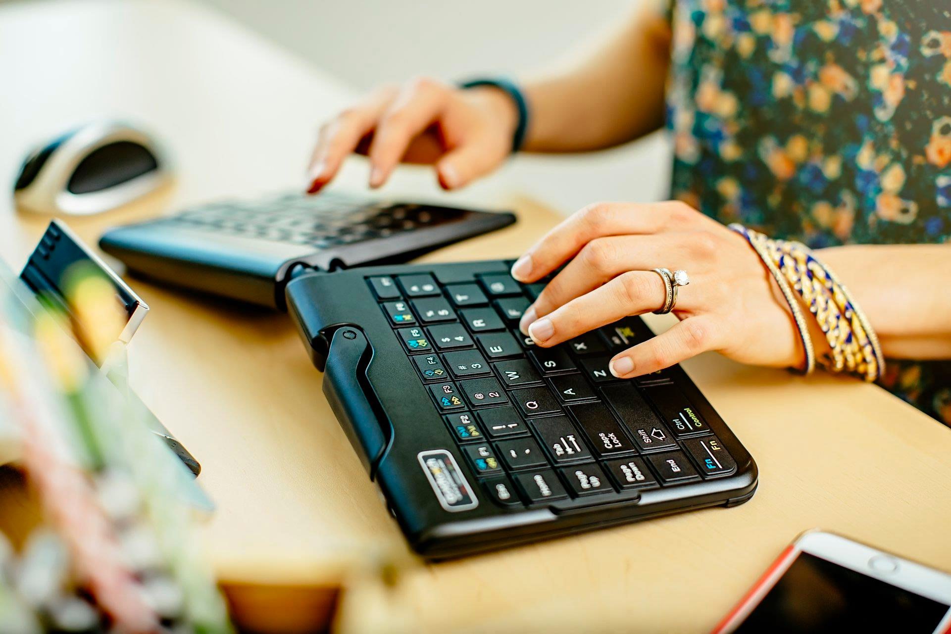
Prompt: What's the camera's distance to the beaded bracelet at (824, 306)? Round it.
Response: Looks like 45 cm.

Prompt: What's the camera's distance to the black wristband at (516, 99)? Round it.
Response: Looks like 70 cm.

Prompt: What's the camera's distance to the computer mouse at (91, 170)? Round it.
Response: Looks like 59 cm.

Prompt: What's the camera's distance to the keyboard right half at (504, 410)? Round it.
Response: Looks like 37 cm.

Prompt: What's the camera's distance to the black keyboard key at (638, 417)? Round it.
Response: Looks like 39 cm.

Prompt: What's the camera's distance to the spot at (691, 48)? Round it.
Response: Looks like 71 cm.

